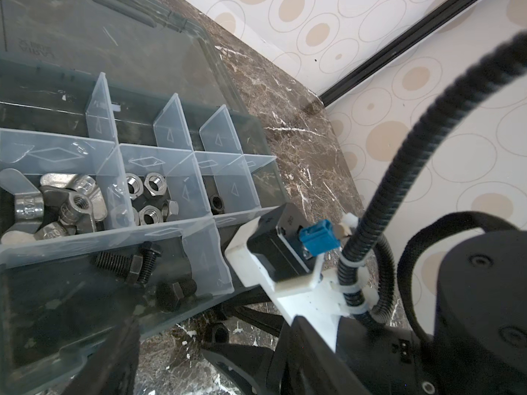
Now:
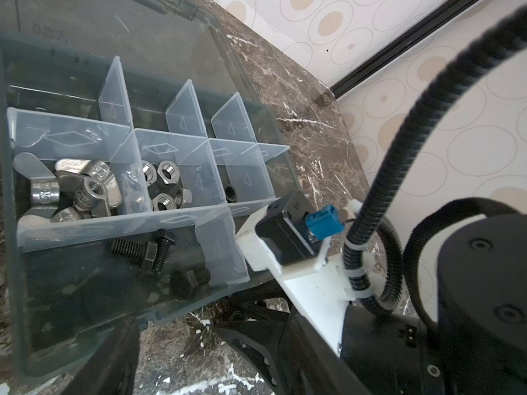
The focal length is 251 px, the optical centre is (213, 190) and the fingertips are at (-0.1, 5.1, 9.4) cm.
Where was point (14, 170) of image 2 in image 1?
out of view
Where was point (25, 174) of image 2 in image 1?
[9, 190]
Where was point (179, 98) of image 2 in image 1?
[166, 111]
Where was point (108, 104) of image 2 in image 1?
[95, 117]
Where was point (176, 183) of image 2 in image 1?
[164, 195]
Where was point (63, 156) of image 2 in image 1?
[49, 171]
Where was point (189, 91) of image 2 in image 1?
[175, 105]
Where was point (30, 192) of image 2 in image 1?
[14, 208]
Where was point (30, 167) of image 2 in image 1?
[15, 183]
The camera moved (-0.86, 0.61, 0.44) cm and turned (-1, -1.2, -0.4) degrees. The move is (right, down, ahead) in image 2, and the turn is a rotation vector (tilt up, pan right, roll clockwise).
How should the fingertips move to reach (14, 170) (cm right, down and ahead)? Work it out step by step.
Match in image 1: out of view, so can't triangulate
Depth ≈ 17.3 cm
Right of the camera = (x - centre x) · depth / focal length = (14 - 213) · 17.3 / 251 = -13.7 cm
Down from the camera = (y - centre y) · depth / focal length = (170 - 190) · 17.3 / 251 = -1.4 cm
From the fingertips = (right, down, depth) - fingertips = (-13.7, -1.4, 17.3) - (-0.1, 5.1, 9.4) = (-13.6, -6.5, 7.9) cm
Between the fingers? no
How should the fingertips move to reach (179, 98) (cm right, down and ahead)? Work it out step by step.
Match in image 1: (166, 111)
Lens distortion: small
Corrected for the turn = (166, 111) rotated by (1, 1.2, 0.4) degrees = (172, 106)
Parallax in y = 106 - 98 = 8 px, too small to triangulate
Depth ≈ 26.5 cm
Right of the camera ≈ -3.6 cm
Down from the camera ≈ -9.1 cm
From the fingertips = (right, down, depth) - fingertips = (-3.6, -9.1, 26.5) - (-0.1, 5.1, 9.4) = (-3.5, -14.2, 17.1) cm
Between the fingers? no
